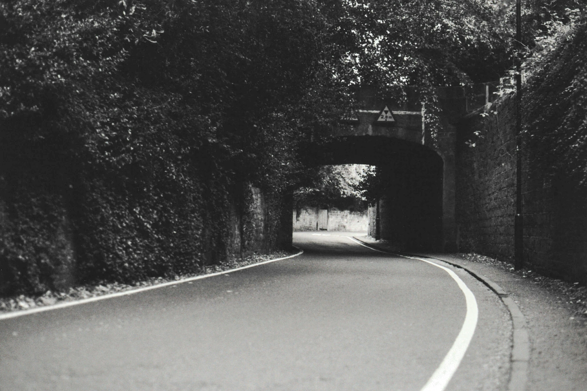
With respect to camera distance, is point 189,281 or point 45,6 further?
point 189,281

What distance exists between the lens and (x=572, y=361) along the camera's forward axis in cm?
534

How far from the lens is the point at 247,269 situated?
13406mm

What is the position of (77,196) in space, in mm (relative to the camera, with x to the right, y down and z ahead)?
(-3050, 14, 8641)

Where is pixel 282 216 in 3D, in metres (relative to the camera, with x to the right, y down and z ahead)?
(-0.45, 0.85, 24.80)

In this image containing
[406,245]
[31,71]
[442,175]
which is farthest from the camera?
[406,245]

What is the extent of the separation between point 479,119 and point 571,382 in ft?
51.7

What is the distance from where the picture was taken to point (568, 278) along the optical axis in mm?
10867

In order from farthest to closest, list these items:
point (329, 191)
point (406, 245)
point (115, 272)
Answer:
point (329, 191)
point (406, 245)
point (115, 272)

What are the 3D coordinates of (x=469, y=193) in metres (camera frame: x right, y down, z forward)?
(5.81, -0.07, 20.23)

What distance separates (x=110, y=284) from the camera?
9211 millimetres

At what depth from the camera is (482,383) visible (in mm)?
4637

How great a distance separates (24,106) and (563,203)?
9076 millimetres

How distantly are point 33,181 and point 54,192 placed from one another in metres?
0.39

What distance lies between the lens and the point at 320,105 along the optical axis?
58.1 ft

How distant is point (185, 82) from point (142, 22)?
1.54m

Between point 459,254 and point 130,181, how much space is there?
526 inches

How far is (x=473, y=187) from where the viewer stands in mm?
19766

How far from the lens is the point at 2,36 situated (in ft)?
24.9

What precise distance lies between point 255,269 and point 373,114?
971 cm

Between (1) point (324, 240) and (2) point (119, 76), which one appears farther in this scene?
(1) point (324, 240)

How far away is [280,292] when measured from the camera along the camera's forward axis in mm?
9383

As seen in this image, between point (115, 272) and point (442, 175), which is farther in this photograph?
point (442, 175)
